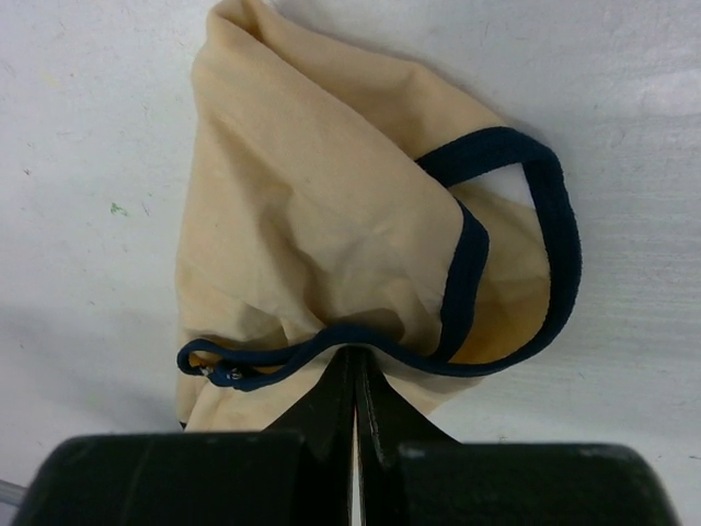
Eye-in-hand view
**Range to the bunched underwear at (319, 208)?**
Around 10.8 centimetres.

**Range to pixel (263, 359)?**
Around 14.4 centimetres.

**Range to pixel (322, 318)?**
Around 13.2 centimetres.

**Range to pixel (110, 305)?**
Around 18.2 centimetres.

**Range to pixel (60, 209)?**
Around 14.9 centimetres.

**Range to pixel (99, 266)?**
Around 16.5 centimetres.

